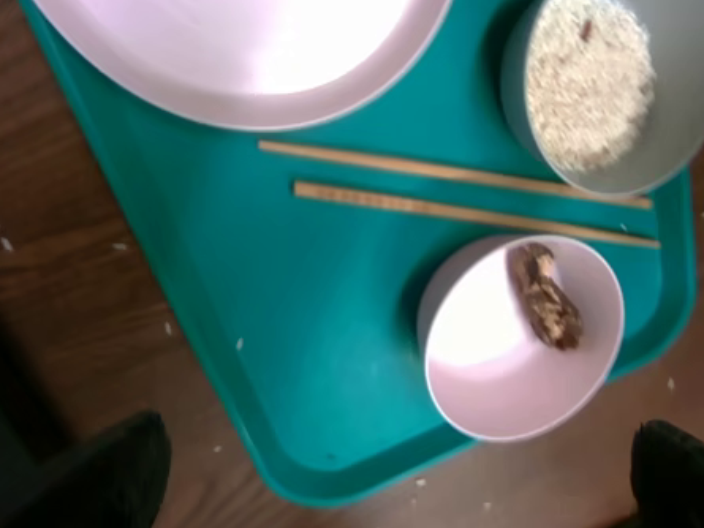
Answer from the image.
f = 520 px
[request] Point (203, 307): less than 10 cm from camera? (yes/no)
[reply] no
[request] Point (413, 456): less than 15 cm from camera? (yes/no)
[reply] no
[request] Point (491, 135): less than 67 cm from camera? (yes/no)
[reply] yes
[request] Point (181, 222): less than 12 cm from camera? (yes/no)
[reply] no
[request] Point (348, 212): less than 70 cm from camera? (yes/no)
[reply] yes
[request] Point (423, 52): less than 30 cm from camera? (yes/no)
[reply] yes
